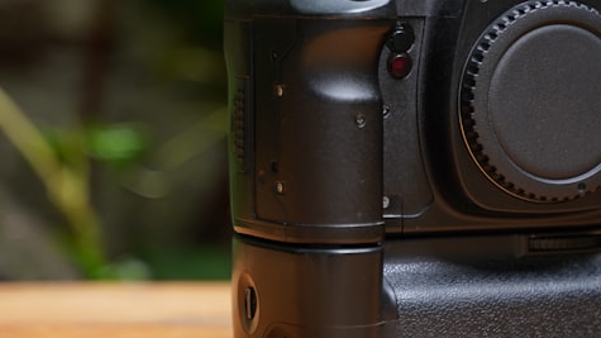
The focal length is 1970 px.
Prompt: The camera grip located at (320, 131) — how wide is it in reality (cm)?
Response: 4.1

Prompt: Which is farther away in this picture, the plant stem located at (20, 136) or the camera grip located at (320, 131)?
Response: plant stem

